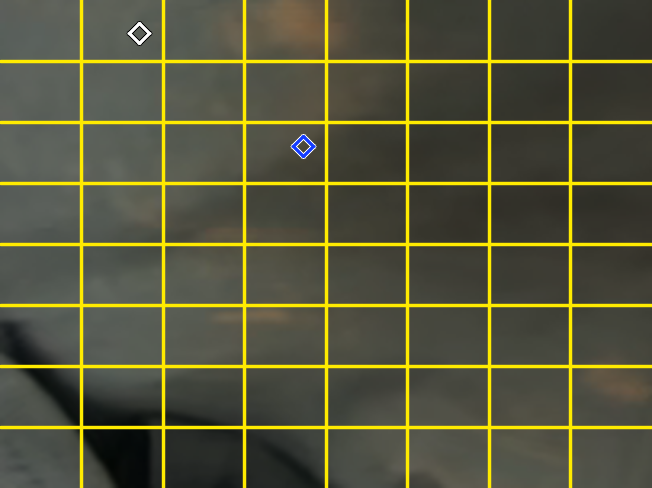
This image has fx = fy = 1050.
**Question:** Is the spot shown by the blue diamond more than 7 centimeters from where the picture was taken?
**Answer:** Yes.

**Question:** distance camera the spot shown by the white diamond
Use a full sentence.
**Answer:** Along the camera's viewing axis, the spot shown by the white diamond is 15.0 centimeters out.

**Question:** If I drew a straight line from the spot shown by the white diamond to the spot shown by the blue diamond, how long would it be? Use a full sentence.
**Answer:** The 3D distance between the spot shown by the white diamond and the spot shown by the blue diamond comes to 2.7 centimeters.

